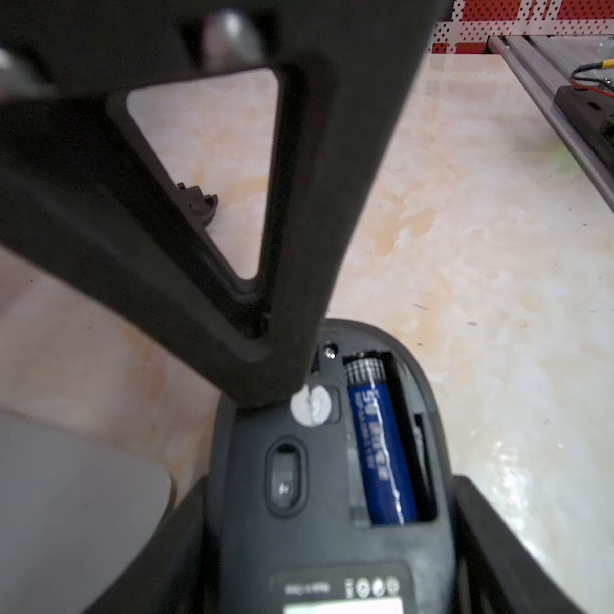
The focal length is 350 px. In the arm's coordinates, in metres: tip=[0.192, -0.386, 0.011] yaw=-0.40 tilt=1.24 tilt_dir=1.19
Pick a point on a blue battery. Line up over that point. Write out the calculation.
Blue battery: at (376, 453)
Where the gripper would land: (331, 498)
Offset right in the image ≈ 0.011 m
Offset up in the image ≈ 0.002 m
Image right, in the arm's axes = (cos(yaw), sin(yaw)) = (cos(-0.40), sin(-0.40)) = (0.921, -0.389)
Image up, in the arm's axes = (-sin(yaw), cos(yaw)) = (0.389, 0.921)
Move = offset right × image right + offset up × image up = 0.011 × (0.921, -0.389) + 0.002 × (0.389, 0.921) = (0.011, -0.002) m
New position = tip + move = (0.192, -0.386) + (0.011, -0.002) = (0.203, -0.388) m
Length of the move = √(0.011² + (-0.002)²) = 0.011 m
Lined up already (within 0.02 m)? 0.011 < 0.02, so yes
